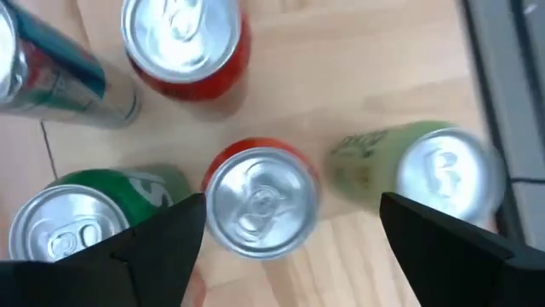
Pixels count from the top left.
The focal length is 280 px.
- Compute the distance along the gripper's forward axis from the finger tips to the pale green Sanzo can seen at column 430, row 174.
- Approx. 0.027 meters.
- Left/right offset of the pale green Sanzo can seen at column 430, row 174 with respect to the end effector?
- That's 0.068 meters right.
